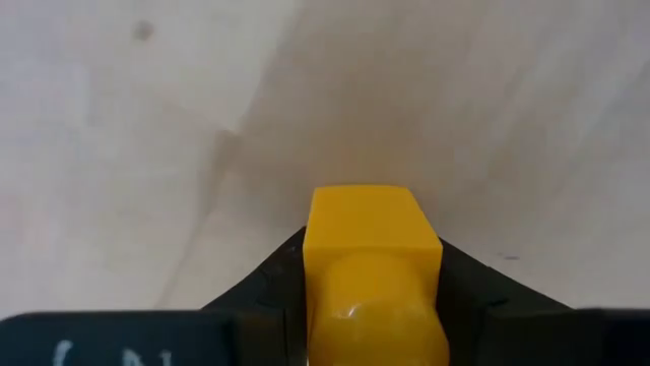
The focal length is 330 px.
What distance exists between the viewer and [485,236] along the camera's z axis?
112 mm

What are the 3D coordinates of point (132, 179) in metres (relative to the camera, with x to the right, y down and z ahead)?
(-0.066, -0.002, 0.111)

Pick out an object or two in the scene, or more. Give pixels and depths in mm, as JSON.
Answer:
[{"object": "small yellow brick", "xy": [375, 275], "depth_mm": 68}]

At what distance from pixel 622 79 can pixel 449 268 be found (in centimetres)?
7.9

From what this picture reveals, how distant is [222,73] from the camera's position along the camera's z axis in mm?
99

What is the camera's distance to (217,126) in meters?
0.10

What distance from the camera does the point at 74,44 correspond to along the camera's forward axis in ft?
0.32

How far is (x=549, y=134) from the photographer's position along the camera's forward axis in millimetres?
100

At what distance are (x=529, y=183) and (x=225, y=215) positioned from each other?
0.10m

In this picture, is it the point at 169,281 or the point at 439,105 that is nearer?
the point at 439,105

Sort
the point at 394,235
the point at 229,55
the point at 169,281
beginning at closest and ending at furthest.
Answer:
the point at 394,235
the point at 229,55
the point at 169,281

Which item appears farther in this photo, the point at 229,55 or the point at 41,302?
the point at 41,302

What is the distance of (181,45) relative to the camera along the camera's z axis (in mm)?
97

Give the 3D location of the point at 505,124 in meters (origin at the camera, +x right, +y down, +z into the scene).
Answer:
(0.054, -0.019, 0.100)

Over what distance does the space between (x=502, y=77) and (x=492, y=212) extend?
0.141 feet

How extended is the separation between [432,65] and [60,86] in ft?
0.38

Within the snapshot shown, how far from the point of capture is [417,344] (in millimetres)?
62

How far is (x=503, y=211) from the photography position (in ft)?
0.36
